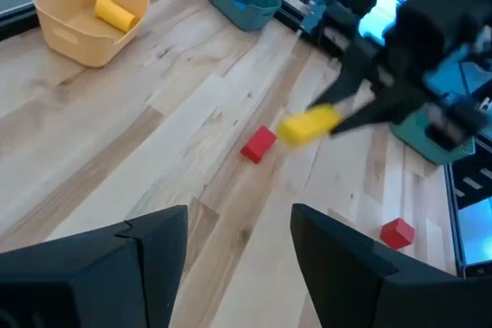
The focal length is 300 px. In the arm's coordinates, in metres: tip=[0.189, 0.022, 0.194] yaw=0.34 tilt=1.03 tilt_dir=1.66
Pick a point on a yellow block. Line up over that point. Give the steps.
Yellow block: pixel (302, 128)
Where the gripper would land: (137, 313)
Offset right in the image ≈ 0.095 m
Offset up in the image ≈ 0.129 m
Image right, in the arm's axes = (cos(yaw), sin(yaw)) = (cos(0.34), sin(0.34)) = (0.943, 0.333)
Image up, in the arm's axes = (-sin(yaw), cos(yaw)) = (-0.333, 0.943)
Move = offset right × image right + offset up × image up = 0.095 × (0.943, 0.333) + 0.129 × (-0.333, 0.943) = (0.047, 0.153) m
Goal = tip + move = (0.189, 0.022) + (0.047, 0.153) = (0.236, 0.175) m
Length of the move = √(0.047² + 0.153²) = 0.160 m
Lined up before the move (within 0.02 m)? 0.160 ≥ 0.02, so no
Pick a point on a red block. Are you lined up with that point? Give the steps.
Red block: pixel (262, 139)
Where the gripper would land: (137, 313)
Offset right in the image ≈ 0.145 m
Offset up in the image ≈ 0.239 m
Image right, in the arm's axes = (cos(yaw), sin(yaw)) = (cos(0.34), sin(0.34)) = (0.943, 0.333)
Image up, in the arm's axes = (-sin(yaw), cos(yaw)) = (-0.333, 0.943)
Move = offset right × image right + offset up × image up = 0.145 × (0.943, 0.333) + 0.239 × (-0.333, 0.943) = (0.057, 0.274) m
Goal = tip + move = (0.189, 0.022) + (0.057, 0.274) = (0.246, 0.296) m
Length of the move = √(0.057² + 0.274²) = 0.280 m
Lined up (within 0.02 m)? 0.280 ≥ 0.02, so no
